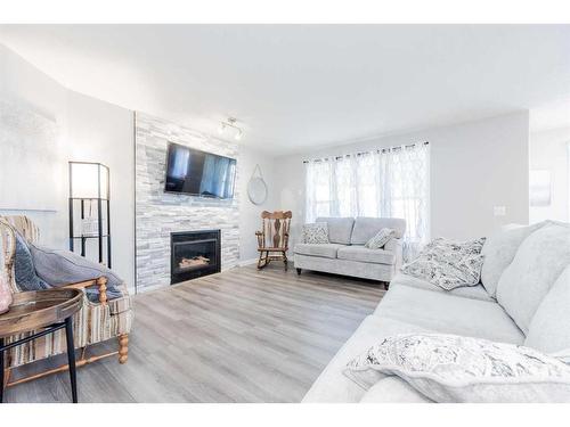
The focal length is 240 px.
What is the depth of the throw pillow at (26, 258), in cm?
143.3
